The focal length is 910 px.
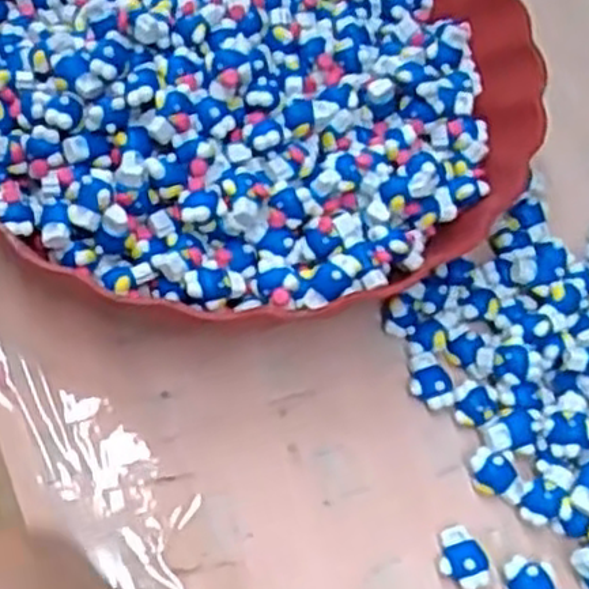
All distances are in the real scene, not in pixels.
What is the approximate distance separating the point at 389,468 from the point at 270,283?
81mm

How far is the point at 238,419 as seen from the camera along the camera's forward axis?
1.103 ft

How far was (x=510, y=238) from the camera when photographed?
386 mm

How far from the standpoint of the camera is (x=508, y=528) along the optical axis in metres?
0.330

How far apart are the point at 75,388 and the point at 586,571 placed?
0.190 metres

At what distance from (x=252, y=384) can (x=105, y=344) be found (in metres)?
0.059

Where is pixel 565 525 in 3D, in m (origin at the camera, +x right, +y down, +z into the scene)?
(0.093, 0.081, 0.326)

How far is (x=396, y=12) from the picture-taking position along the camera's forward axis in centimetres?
42.8

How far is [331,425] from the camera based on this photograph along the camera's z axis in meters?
0.343

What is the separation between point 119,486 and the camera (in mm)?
318

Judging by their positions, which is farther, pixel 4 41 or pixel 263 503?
pixel 4 41

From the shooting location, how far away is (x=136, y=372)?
0.342 metres

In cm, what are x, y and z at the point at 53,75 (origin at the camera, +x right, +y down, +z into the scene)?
(-9.3, -8.5, 34.9)

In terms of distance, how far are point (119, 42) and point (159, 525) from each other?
181mm

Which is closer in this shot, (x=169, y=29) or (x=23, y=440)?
(x=23, y=440)

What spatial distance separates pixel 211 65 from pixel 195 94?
12 mm

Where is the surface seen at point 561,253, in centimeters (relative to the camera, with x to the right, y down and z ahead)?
(10.7, -1.6, 38.6)

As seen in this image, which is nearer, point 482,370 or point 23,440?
point 23,440

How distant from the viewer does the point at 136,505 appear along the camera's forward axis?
31.5 centimetres

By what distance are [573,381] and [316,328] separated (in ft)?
0.317

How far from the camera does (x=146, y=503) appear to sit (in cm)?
31.5
